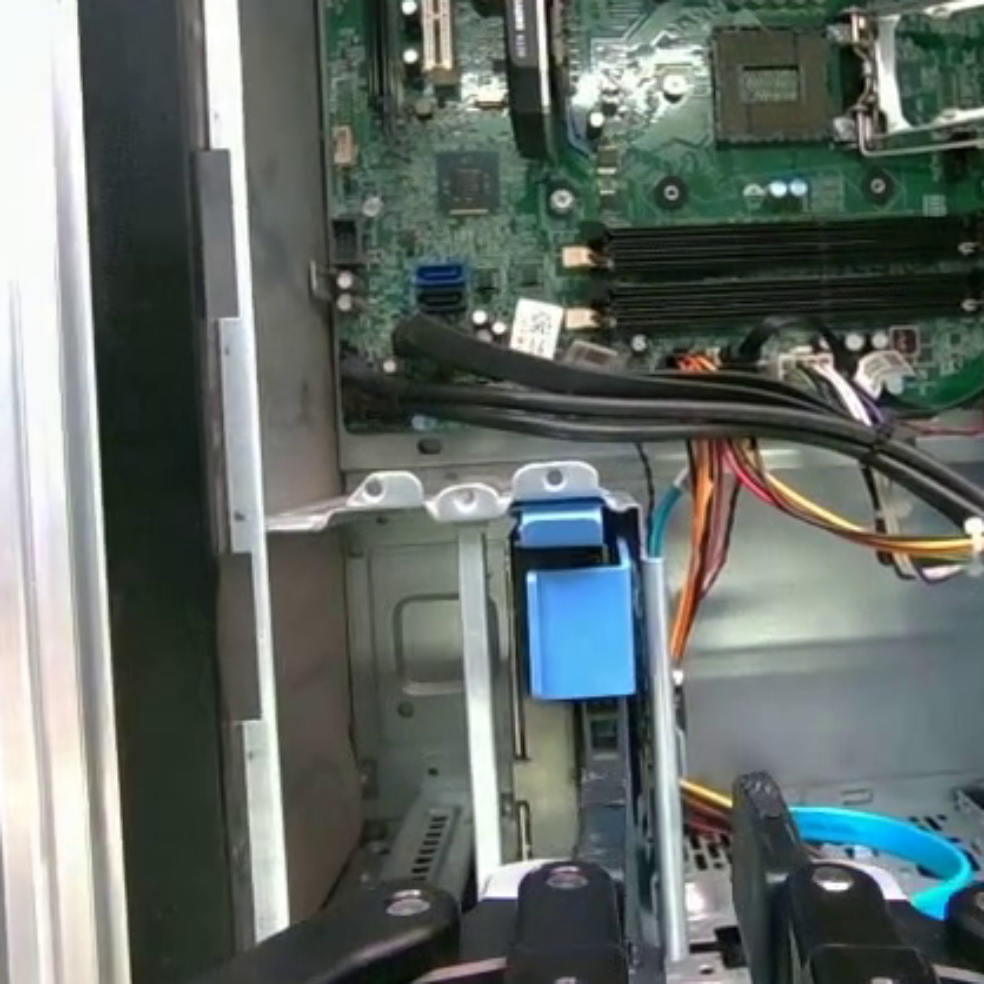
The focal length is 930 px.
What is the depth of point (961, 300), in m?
0.331
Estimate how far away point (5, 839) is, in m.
0.166
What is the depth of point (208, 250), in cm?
17.3
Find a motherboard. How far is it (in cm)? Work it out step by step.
Position in the image: (599, 71)
Edge pixels: (328, 135), (975, 135)
Size in the image = 975 − 328 = 647 px
Real size ≈ 22.8 cm
Distance from the camera = focal length × real size ÷ size in the image = 930 × 22.8 ÷ 647 = 32.8 cm
